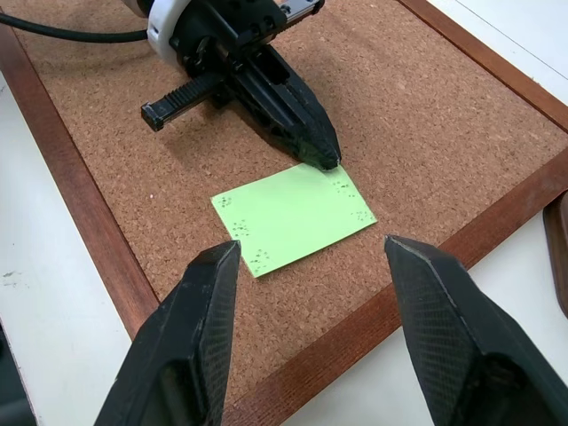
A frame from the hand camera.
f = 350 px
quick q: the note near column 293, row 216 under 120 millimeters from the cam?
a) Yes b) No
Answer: b
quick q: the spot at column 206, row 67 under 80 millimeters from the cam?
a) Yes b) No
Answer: b
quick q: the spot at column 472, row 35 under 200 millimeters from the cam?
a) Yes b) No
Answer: b
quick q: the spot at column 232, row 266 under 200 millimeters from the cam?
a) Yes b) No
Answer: a
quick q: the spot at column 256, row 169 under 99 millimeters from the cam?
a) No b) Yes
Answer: a
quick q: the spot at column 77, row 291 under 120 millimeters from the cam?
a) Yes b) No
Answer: b
